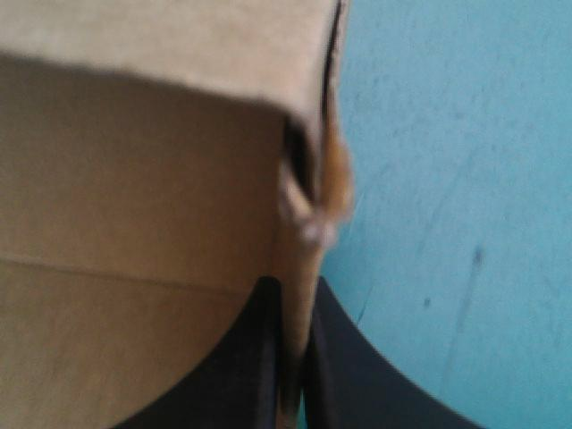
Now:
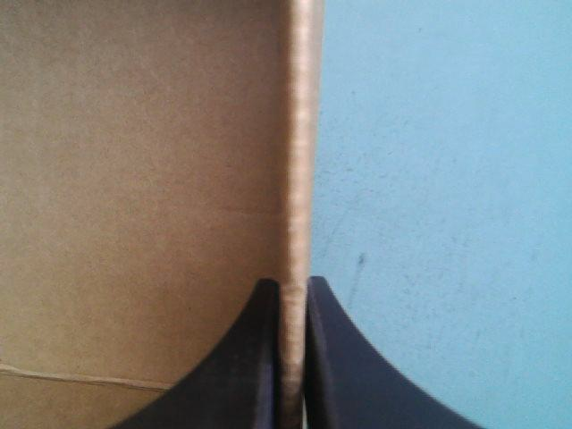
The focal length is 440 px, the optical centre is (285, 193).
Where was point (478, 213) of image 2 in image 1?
out of view
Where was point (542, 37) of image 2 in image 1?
out of view
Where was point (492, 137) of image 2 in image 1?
out of view
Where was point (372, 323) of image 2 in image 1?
[492, 351]
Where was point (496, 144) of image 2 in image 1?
out of view
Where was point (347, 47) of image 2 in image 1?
out of view
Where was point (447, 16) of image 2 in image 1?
out of view
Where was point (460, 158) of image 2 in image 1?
out of view
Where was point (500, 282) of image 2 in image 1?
out of view
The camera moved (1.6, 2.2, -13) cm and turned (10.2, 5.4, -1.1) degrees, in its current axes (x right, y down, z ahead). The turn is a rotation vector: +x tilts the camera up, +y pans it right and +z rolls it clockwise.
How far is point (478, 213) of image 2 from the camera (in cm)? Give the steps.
Same point in image 1: out of view, so can't triangulate
Depth ≈ 38.1 cm
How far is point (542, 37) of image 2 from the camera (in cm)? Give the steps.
Same point in image 1: out of view, so can't triangulate
Depth ≈ 41.2 cm
